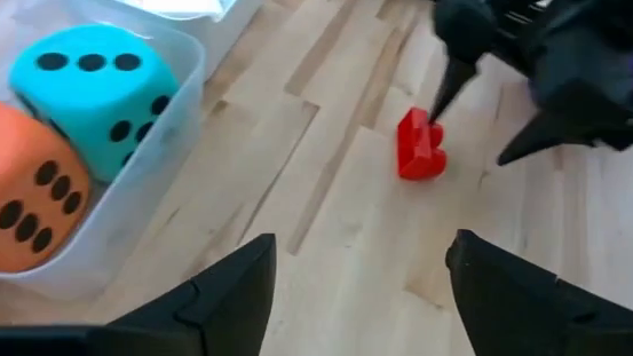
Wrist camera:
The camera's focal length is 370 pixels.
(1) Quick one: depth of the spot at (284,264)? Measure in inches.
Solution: 11.2 in
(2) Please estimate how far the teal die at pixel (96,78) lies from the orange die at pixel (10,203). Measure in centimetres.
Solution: 8.8 cm
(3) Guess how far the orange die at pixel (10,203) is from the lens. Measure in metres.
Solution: 0.203 m
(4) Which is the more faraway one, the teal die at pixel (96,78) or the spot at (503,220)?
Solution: the spot at (503,220)
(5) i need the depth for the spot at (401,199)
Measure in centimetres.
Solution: 33.4 cm
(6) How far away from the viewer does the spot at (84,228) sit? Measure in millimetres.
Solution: 189 mm
